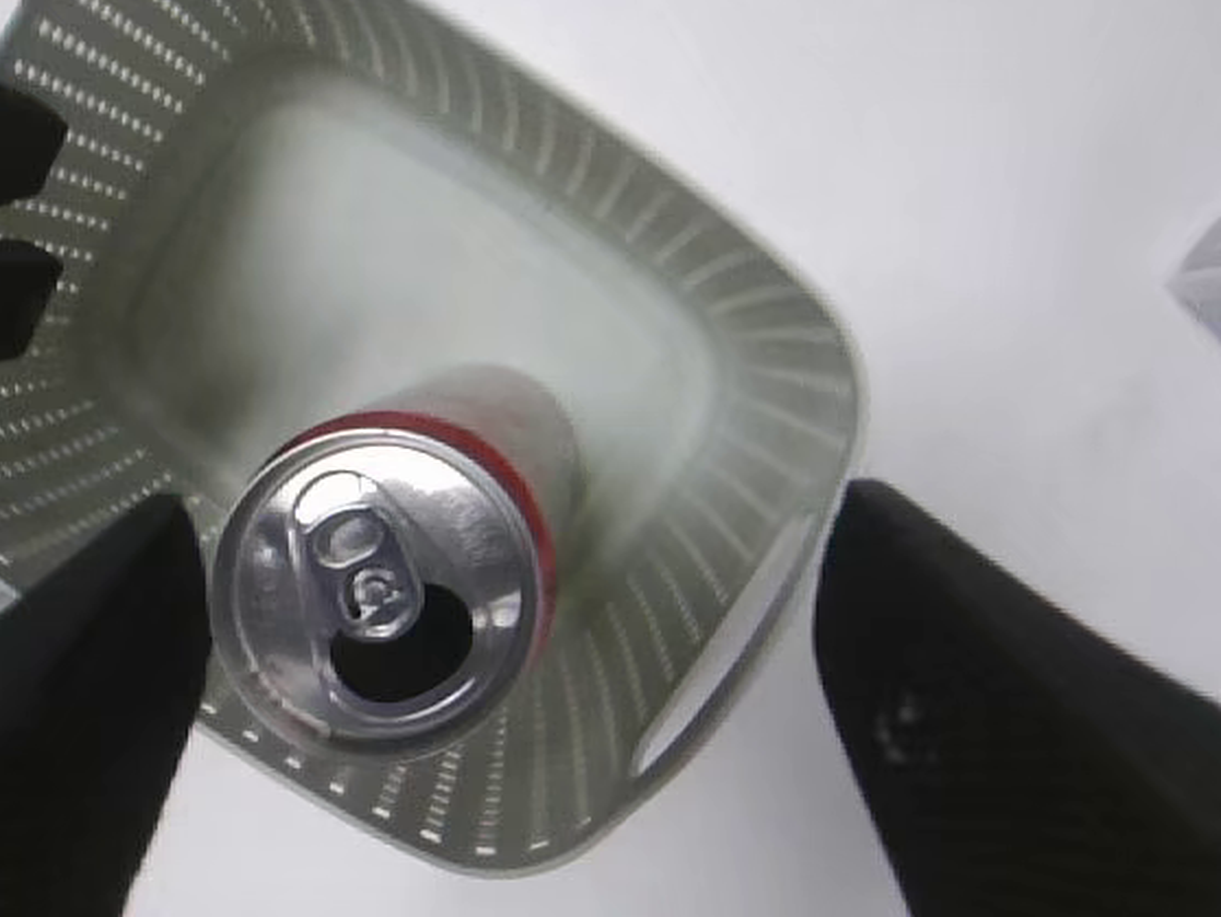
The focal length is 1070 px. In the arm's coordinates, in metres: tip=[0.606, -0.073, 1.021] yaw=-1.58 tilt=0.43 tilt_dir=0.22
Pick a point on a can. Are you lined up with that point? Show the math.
Can: pixel (392, 592)
Going straight down, the gripper lands at: (540, 512)
Error right in the image ≈ -0.022 m
Error up in the image ≈ -0.012 m
Image right, in the arm's axes = (cos(yaw), sin(yaw)) = (cos(-1.58), sin(-1.58)) = (-0.009, -1.000)
Image up, in the arm's axes = (-sin(yaw), cos(yaw)) = (1.000, -0.009)
Move = error right × image right + error up × image up = -0.022 × (-0.009, -1.000) + (-0.012) × (1.000, -0.009) = (-0.012, 0.022) m
Target = tip + move = (0.606, -0.073) + (-0.012, 0.022) = (0.594, -0.051) m
Length of the move = √((-0.012)² + 0.022²) = 0.025 m
Lined up (within 0.02 m)? 0.025 ≥ 0.02, so no
